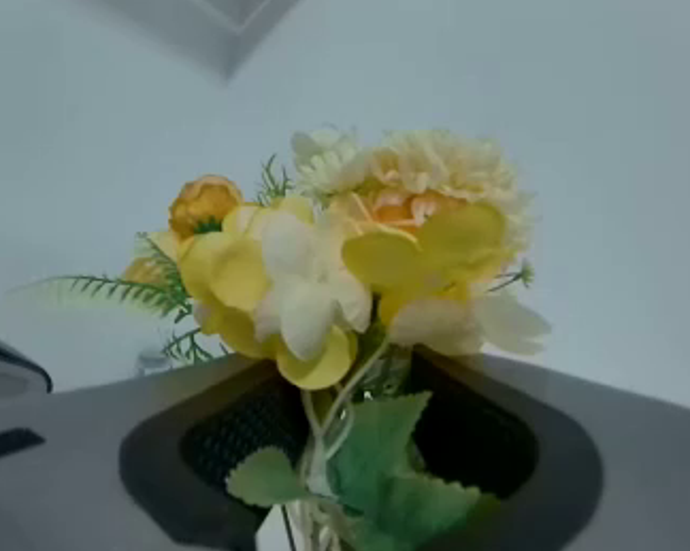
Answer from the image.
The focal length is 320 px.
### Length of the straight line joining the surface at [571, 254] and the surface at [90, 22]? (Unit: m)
about 0.927 m

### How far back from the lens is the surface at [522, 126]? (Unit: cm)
about 37.7 cm

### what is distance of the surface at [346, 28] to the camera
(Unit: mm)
about 531 mm

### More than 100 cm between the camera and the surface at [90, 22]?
nope

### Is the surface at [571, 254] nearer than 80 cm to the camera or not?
yep

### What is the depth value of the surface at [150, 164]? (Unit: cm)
about 59.4 cm

